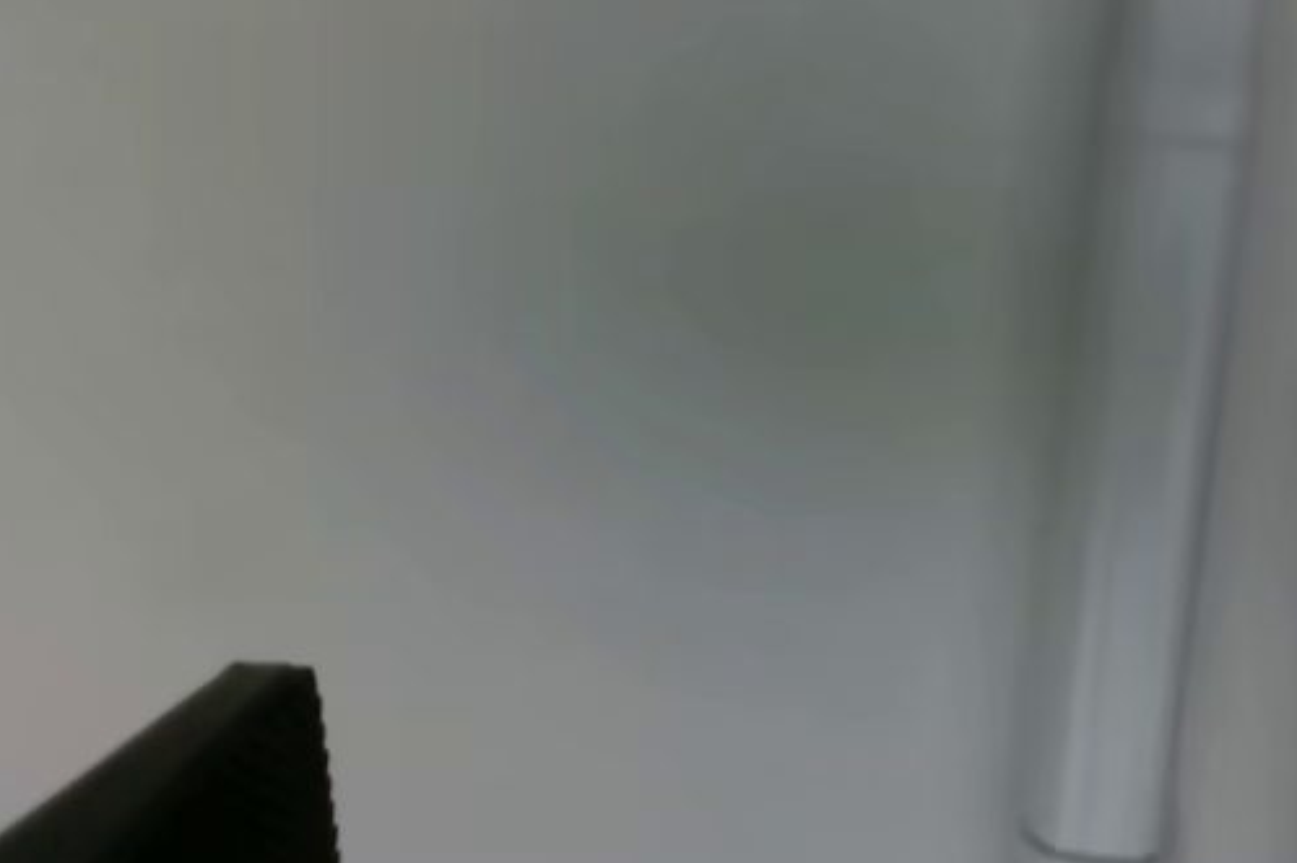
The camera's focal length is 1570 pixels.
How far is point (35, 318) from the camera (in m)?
0.162
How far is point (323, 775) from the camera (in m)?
0.109
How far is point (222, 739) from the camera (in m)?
0.104
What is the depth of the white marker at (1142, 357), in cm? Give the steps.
Actual size ≈ 1.5 cm
Opposite edges: (1081, 350), (1221, 367)
Apparent size = √((1221 − 1081)² + (367 − 350)²) = 141 px
Depth = focal length × actual size ÷ apparent size = 1570 × 1.5 ÷ 141 = 16.7 cm
